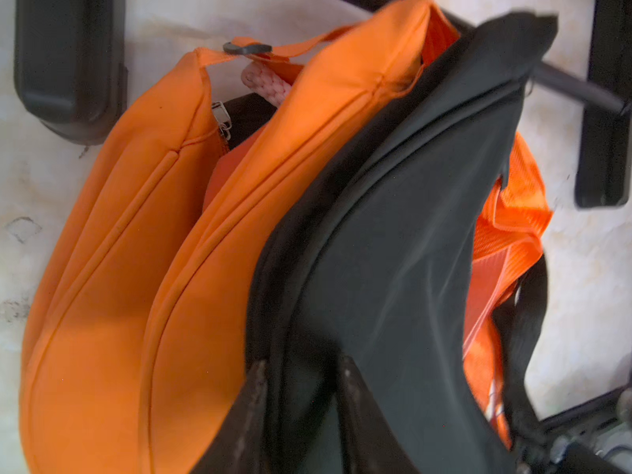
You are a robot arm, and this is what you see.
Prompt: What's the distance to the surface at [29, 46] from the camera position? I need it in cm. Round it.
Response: 10 cm.

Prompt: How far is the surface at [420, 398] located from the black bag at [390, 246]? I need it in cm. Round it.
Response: approx 7 cm

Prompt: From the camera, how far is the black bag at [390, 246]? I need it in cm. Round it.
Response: Looks like 9 cm.

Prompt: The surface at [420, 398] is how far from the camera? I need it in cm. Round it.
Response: 12 cm or so.

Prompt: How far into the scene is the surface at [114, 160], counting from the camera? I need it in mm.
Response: Estimated at 117 mm.

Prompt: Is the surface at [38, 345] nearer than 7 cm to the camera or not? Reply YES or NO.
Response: NO.

